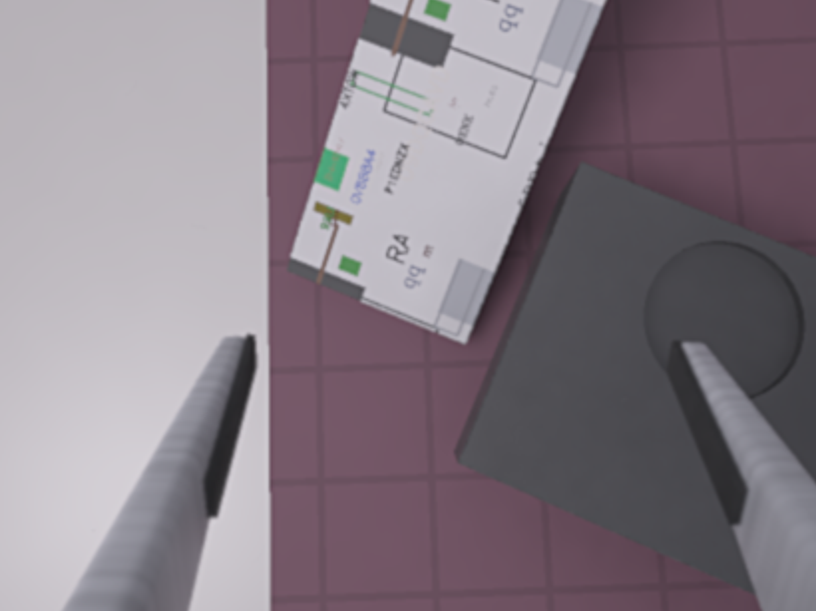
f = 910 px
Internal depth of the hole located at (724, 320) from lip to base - 0.005 m
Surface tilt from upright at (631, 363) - 90°
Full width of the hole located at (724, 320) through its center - 0.051 m
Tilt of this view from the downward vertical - 5°
